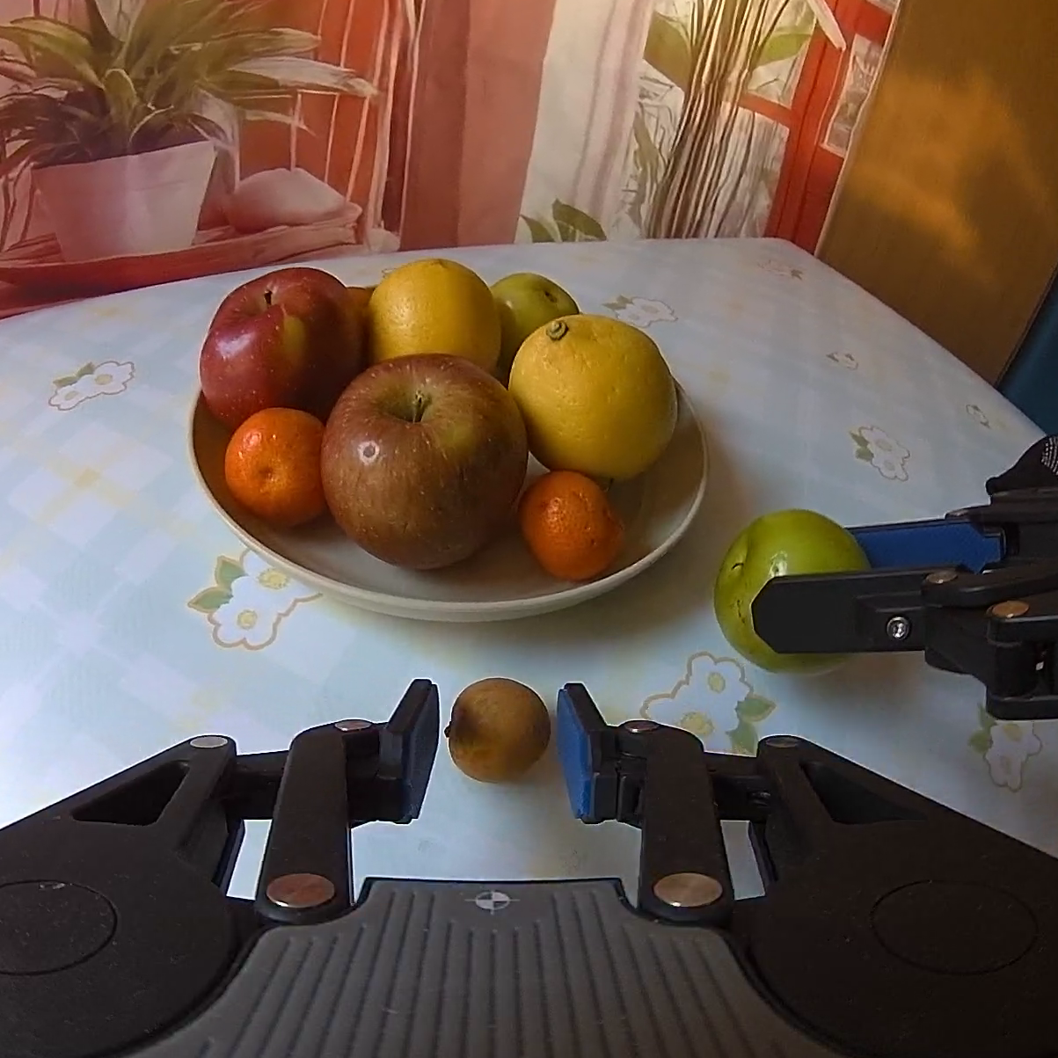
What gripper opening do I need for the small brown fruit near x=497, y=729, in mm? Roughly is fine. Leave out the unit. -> 27
